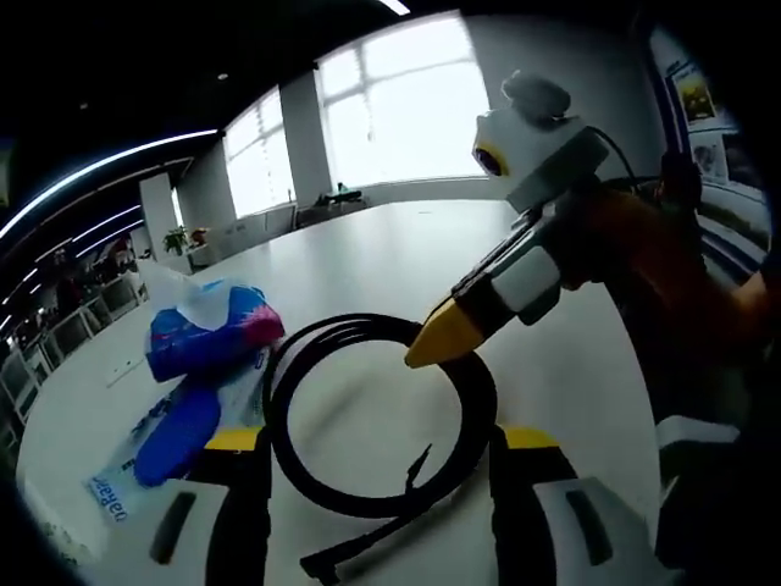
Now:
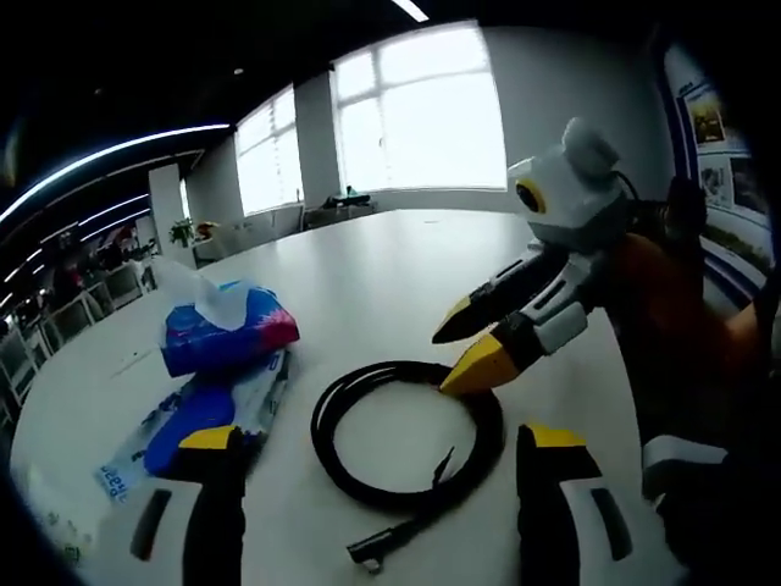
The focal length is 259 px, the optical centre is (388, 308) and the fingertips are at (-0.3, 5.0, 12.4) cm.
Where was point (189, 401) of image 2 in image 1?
[178, 405]
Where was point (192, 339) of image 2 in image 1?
[176, 342]
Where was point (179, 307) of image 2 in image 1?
[164, 310]
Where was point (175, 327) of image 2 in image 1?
[159, 331]
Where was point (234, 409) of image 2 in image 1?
[220, 410]
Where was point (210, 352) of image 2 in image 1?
[194, 353]
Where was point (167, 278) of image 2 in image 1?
[151, 283]
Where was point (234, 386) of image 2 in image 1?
[220, 387]
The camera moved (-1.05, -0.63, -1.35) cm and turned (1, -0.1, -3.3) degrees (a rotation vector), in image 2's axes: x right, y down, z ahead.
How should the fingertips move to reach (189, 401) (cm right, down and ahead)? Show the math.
In image 1: (178, 405)
Lens distortion: too large to triangulate
Depth: about 17.2 cm
Right of the camera: about -18.1 cm
Down from the camera: about 8.4 cm
Offset = (right, down, depth) - fingertips = (-18.1, 8.4, 17.2) - (-0.3, 5.0, 12.4) = (-17.8, 3.4, 4.8) cm
Between the fingers? no
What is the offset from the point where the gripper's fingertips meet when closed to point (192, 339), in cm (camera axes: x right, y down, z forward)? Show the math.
In image 1: (176, 342)
Lens distortion: too large to triangulate
Depth: about 17.9 cm
Right of the camera: about -17.3 cm
Down from the camera: about 2.8 cm
Offset = (right, down, depth) - fingertips = (-17.3, 2.8, 17.9) - (-0.3, 5.0, 12.4) = (-17.0, -2.2, 5.5) cm
Between the fingers? no
